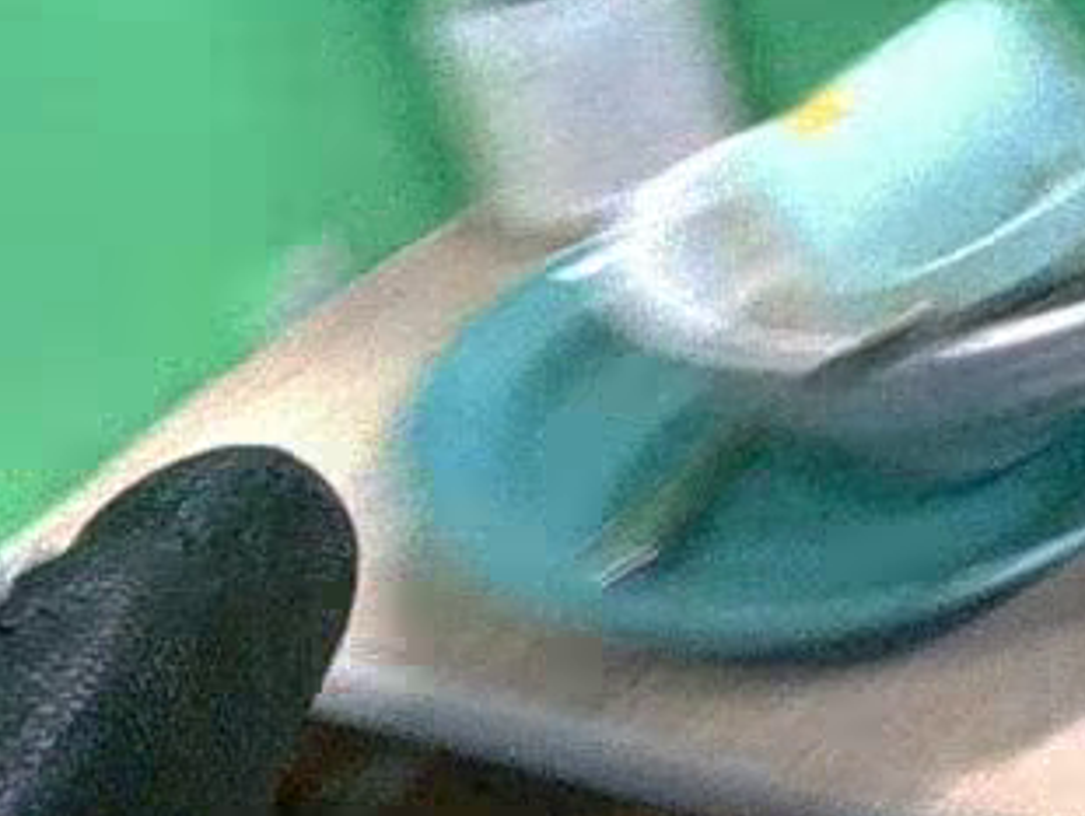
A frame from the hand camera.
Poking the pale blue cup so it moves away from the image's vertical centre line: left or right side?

left

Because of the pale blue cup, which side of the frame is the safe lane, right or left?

left

